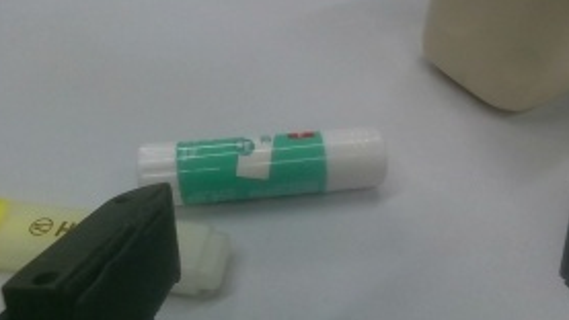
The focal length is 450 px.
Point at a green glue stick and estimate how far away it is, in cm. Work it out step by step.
Position in the image: (257, 167)
Endpoints: (141, 177), (384, 156)
Size in pixels = √((384 − 141)² + (177 − 156)²) = 244 px
Real size ≈ 9.5 cm
Distance from the camera = focal length × real size ÷ size in pixels = 450 × 9.5 ÷ 244 = 17.5 cm
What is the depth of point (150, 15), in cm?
28.6
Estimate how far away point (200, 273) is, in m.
0.151
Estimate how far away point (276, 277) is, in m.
0.165
